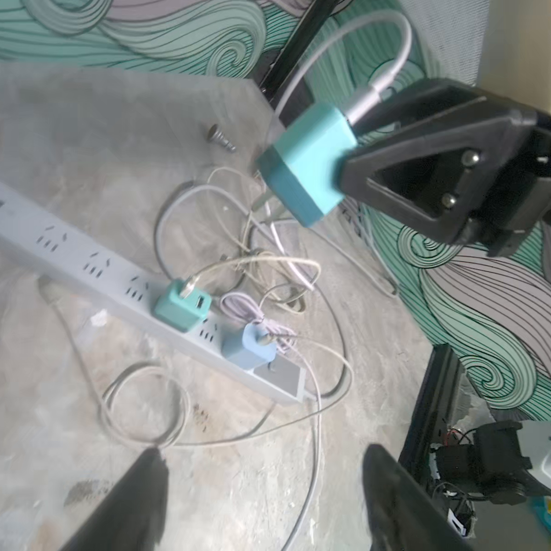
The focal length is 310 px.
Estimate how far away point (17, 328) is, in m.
0.267
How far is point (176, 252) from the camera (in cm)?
39.3
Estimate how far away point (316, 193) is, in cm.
15.7
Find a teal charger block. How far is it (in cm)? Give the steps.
Pixel: (300, 161)
Edge pixels: (286, 130), (335, 183)
Apparent size = √((335 − 286)² + (183 − 130)²) = 72 px
Actual size ≈ 3.4 cm
Depth = focal length × actual size / apparent size = 310 × 3.4 / 72 = 14.6 cm
